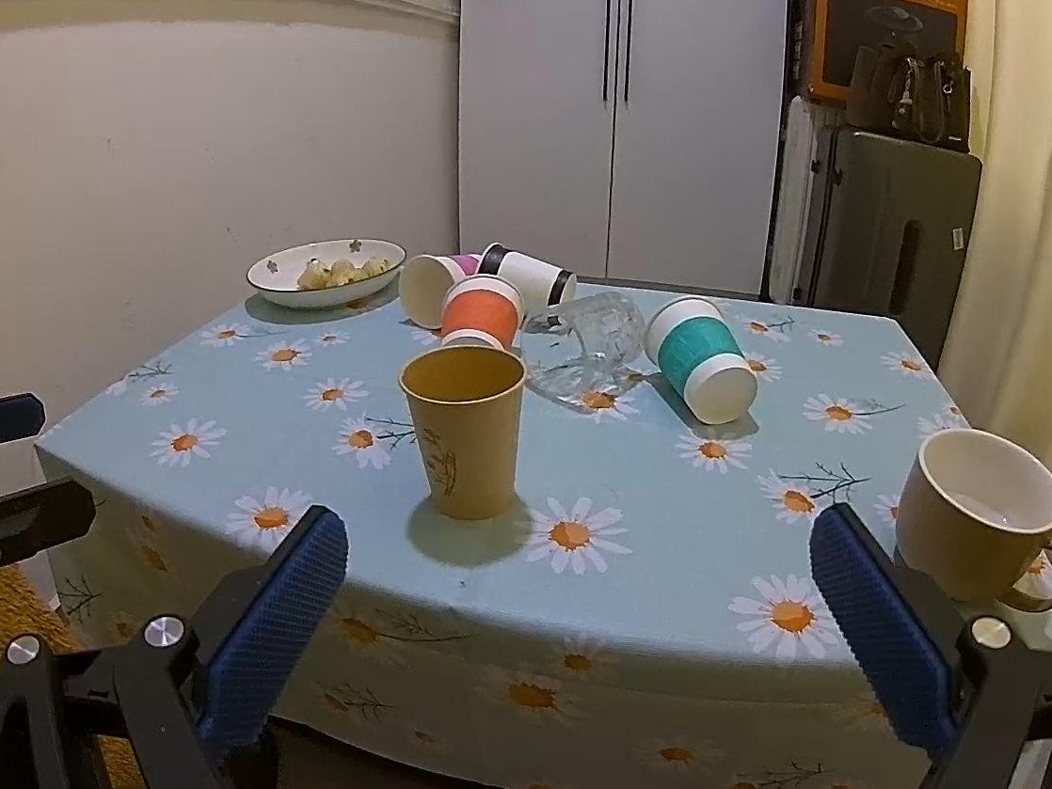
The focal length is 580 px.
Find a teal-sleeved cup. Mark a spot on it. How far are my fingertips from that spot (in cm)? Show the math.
Where the fingertips would meet: at (579, 514), depth: about 12.9 cm
Teal-sleeved cup: at (688, 338), depth: about 44.3 cm
Forward = object depth - fingertip depth = 44.3 - 12.9 = 31.4 cm
Right of the fingertips: about 8.7 cm
Down from the fingertips: about -5.0 cm
Total distance = sqrt(forward^2 + right^2 + down^2) = sqrt(31.4^2 + 8.7^2 + (-5.0)^2) = 33.0 cm
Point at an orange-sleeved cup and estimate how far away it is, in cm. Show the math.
Pixel: (485, 308)
Edge pixels: (442, 309), (523, 312)
Size in pixels = sqrt((523 - 442)^2 + (312 - 309)^2) = 81 px
True size: about 7.0 cm
Depth = focal length * true size / size in pixels = 580 * 7.0 / 81 = 50.1 cm
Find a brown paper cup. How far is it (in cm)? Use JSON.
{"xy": [464, 469], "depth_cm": 31.2}
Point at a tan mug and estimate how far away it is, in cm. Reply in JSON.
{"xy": [949, 525], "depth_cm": 24.2}
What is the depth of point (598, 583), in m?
0.290
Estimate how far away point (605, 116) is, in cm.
165.4
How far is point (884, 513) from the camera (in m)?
0.335
